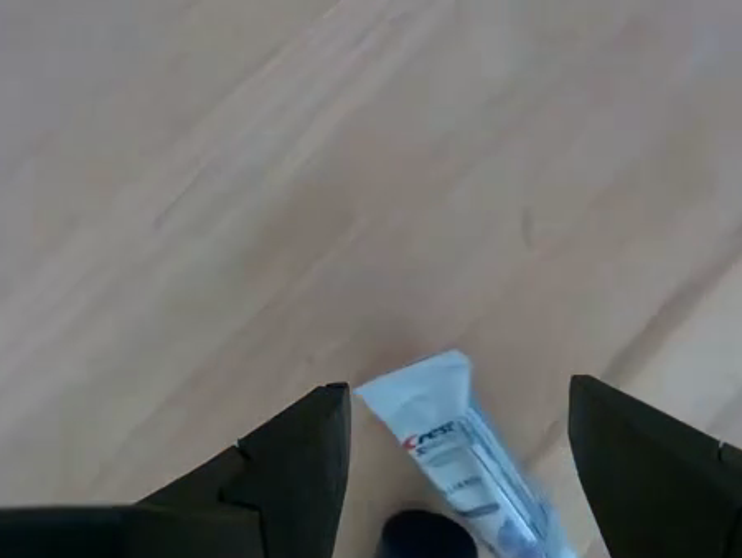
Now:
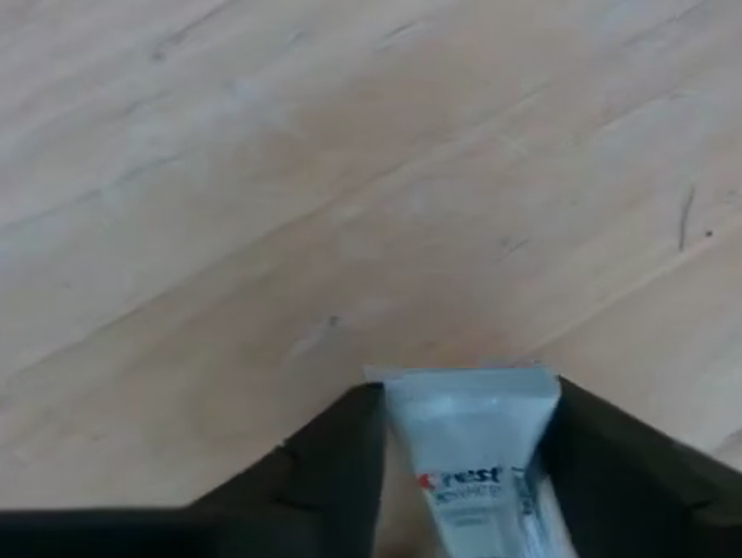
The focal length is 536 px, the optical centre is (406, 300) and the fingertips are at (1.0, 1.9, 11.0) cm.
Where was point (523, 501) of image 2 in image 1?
[470, 437]
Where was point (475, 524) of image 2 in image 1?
[447, 462]
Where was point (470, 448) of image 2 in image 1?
[429, 414]
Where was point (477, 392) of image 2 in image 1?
[420, 379]
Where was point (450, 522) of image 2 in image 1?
[431, 466]
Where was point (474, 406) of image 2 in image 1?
[421, 388]
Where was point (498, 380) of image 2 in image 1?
[430, 369]
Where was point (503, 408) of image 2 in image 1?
[440, 383]
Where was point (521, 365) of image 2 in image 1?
[442, 351]
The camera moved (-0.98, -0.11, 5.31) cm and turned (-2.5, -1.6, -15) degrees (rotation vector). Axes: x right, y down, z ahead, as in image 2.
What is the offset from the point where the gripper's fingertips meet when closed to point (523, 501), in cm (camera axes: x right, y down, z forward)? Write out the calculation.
Match in image 1: (470, 437)
Lens distortion: small
With the camera's turn undone = (470, 437) rotated by (2.5, 1.6, 15) degrees = (450, 427)
Shift in y = 427 - 501 = -74 px
Pixels from centre = 427 - 300 = 127 px
Depth = (focal length * move down - pixels from centre * move ahead) / shift = (536 * (-0.11) - 127 * 5.31) / (-74) = (-58.96 - 674.37) / (-74) = -733.33 / (-74) = 9.9 cm
Right of the camera = (x - centre x) * depth / focal length = (523 - 406) * 9.9 / 536 = 2.2 cm
Down from the camera = (y - centre y) * depth / focal length = (501 - 300) * 9.9 / 536 = 3.7 cm
Offset = (right, down, depth) - fingertips = (2.2, 3.7, 9.9) - (1.0, 1.9, 11.0) = (1.2, 1.8, -1.1) cm
If I closed now, would that point be between the fingertips? maybe
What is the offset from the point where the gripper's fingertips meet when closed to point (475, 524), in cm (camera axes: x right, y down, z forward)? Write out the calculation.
Match in image 1: (447, 462)
Lens distortion: small
With the camera's turn undone = (447, 462) rotated by (2.5, 1.6, 15) degrees = (421, 444)
Shift in y = 444 - 524 = -80 px
Pixels from centre = 444 - 300 = 144 px
Depth = (focal length * move down - pixels from centre * move ahead) / shift = (536 * (-0.11) - 144 * 5.31) / (-80) = (-58.96 - 764.64) / (-80) = -823.6 / (-80) = 10.3 cm
Right of the camera = (x - centre x) * depth / focal length = (475 - 406) * 10.3 / 536 = 1.3 cm
Down from the camera = (y - centre y) * depth / focal length = (524 - 300) * 10.3 / 536 = 4.3 cm
Offset = (right, down, depth) - fingertips = (1.3, 4.3, 10.3) - (1.0, 1.9, 11.0) = (0.3, 2.4, -0.7) cm
If I closed now, would that point be between the fingertips? no
